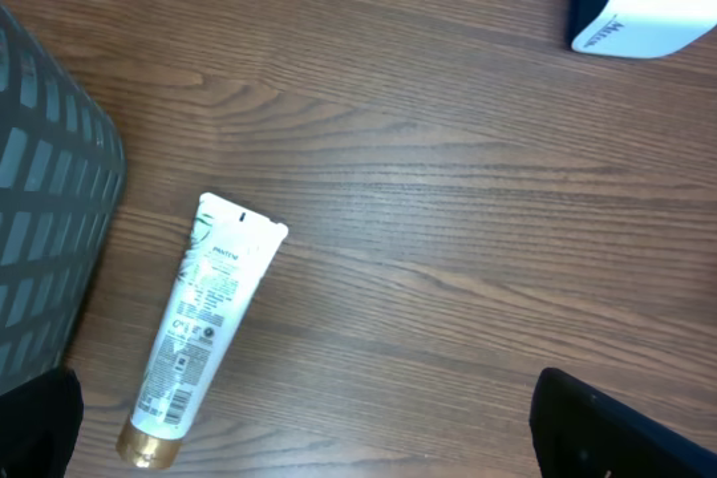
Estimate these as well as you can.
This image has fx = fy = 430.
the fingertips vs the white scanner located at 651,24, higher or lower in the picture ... lower
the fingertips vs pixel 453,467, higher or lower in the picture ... higher
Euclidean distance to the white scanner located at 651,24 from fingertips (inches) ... 15.9
